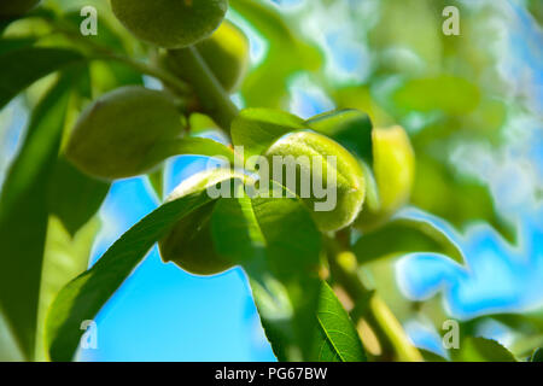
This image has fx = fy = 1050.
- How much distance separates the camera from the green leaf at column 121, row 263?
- 32.6cm.
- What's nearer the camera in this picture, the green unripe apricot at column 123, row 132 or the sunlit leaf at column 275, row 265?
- The sunlit leaf, I think.
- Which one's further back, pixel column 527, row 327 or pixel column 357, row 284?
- The farther one is pixel column 527, row 327.
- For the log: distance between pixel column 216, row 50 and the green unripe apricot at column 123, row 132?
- About 5.9cm, straight-line.
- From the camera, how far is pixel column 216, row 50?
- 44.1cm from the camera.
